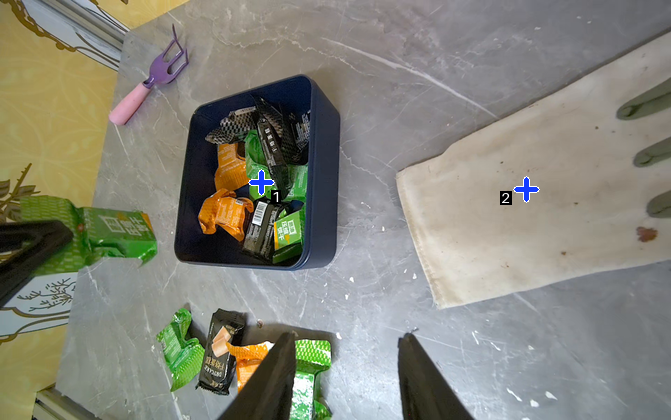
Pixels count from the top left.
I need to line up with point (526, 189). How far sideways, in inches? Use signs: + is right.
6.0
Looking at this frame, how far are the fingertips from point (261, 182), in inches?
9.1
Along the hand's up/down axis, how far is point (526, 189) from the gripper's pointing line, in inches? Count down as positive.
-0.6
